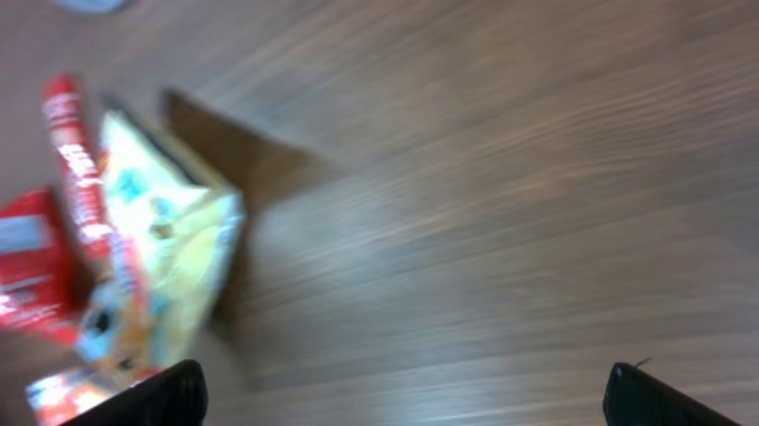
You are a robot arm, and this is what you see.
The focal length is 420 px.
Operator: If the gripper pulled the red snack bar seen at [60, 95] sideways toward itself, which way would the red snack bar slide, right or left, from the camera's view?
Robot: Right.
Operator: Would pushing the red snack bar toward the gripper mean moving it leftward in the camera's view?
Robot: No.
